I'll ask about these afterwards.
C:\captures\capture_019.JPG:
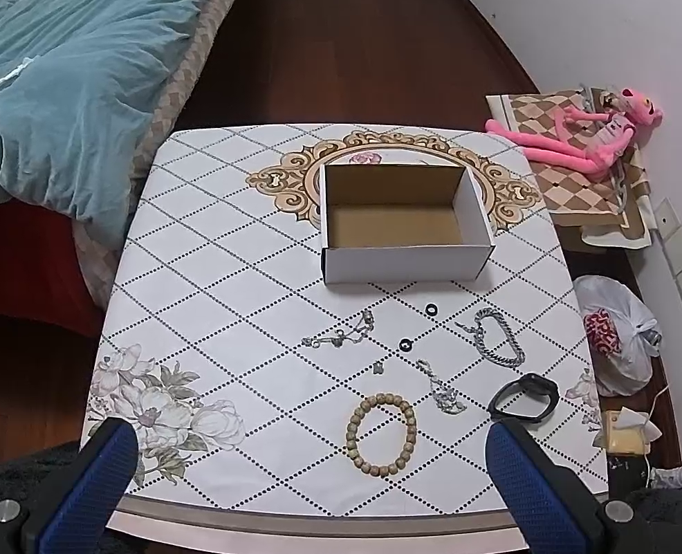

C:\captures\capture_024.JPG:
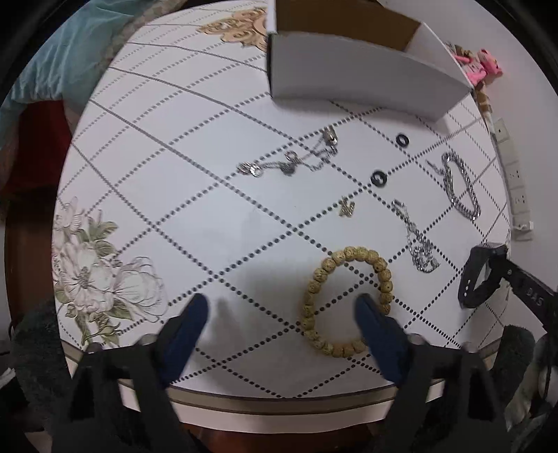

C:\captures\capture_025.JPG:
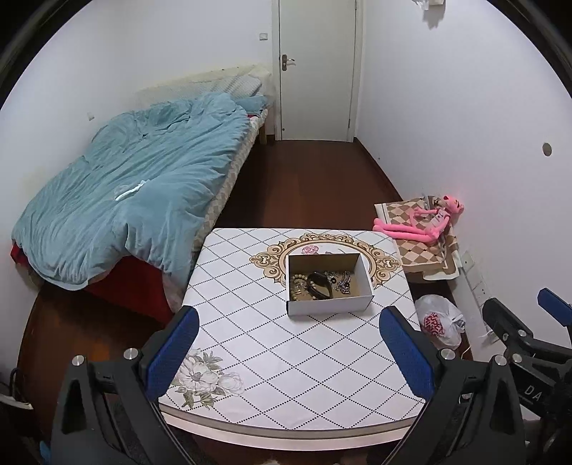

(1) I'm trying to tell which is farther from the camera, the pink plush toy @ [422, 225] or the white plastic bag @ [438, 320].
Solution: The pink plush toy.
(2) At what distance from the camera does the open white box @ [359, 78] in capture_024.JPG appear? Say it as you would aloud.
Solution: One hundred twenty-nine millimetres.
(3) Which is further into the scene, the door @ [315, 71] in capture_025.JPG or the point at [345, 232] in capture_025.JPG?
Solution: The door @ [315, 71] in capture_025.JPG.
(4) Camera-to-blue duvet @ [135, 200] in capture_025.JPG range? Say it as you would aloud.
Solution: Four hundred eighty-six millimetres.
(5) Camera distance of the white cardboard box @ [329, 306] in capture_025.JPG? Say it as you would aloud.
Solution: Four hundred thirty-five millimetres.
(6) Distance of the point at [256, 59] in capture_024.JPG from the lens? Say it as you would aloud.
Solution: One hundred sixty-one millimetres.
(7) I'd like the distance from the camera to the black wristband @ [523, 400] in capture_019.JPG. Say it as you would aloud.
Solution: Four hundred ten millimetres.
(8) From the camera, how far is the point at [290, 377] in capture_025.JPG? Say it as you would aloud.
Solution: Three hundred sixty-nine millimetres.
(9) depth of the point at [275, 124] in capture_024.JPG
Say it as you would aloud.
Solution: One hundred fifty-three millimetres.
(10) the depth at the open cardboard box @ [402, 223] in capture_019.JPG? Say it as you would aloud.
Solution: Five hundred eighteen millimetres.
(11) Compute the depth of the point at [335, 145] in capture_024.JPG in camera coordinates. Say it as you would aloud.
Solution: One hundred fifty-three millimetres.
